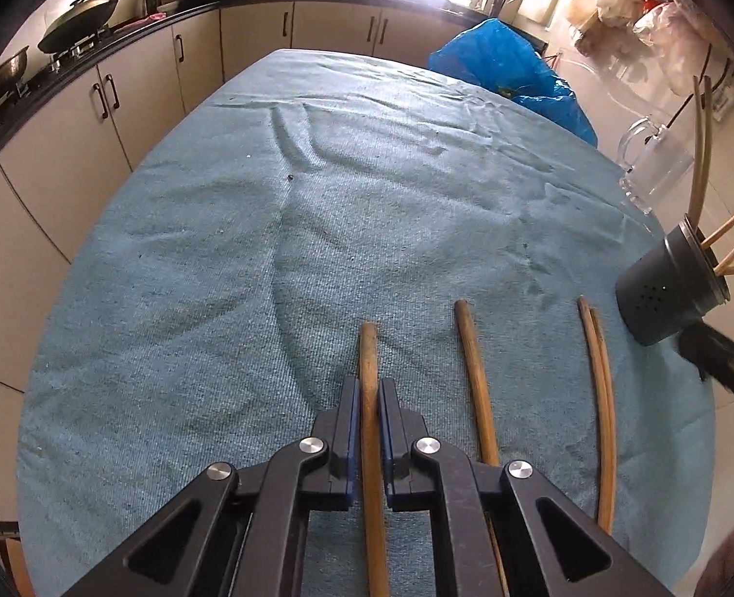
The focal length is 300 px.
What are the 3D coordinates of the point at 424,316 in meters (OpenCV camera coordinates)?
(0.029, 0.009, 0.150)

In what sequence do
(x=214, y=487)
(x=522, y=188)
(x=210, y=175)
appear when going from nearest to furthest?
(x=214, y=487) < (x=210, y=175) < (x=522, y=188)

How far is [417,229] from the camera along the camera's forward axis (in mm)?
179

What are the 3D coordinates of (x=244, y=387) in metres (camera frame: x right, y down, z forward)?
(-0.053, 0.038, 0.118)

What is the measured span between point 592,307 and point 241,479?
9.55 inches

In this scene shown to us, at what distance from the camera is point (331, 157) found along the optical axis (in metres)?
0.20

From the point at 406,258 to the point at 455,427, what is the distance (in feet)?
0.31

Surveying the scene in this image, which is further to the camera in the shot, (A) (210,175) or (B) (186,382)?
(A) (210,175)

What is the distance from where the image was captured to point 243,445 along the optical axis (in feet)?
0.35

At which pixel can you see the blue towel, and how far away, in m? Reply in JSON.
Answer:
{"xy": [225, 276], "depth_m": 0.141}

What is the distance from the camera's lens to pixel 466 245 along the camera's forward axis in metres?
0.18

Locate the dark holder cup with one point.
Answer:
[661, 296]

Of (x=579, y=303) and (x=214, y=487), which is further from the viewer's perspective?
(x=579, y=303)

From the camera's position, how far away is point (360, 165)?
0.20 meters

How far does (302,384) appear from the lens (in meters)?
0.12

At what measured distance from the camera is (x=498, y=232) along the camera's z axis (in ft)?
0.63

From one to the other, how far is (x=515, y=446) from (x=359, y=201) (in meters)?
0.17

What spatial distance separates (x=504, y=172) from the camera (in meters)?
0.24

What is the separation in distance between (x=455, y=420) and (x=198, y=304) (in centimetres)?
13.6

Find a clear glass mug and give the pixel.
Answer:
(654, 164)
